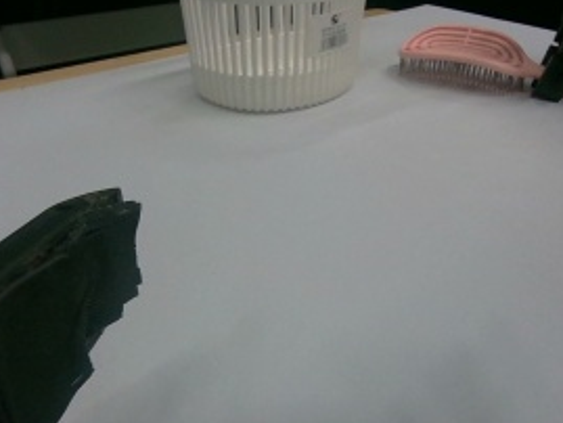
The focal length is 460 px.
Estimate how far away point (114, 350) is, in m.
0.176
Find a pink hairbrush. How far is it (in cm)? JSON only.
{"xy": [463, 45], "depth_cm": 44.2}
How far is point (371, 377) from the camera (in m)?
0.169
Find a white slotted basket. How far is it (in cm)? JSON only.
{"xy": [271, 32], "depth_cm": 32.6}
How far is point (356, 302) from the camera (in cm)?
20.0
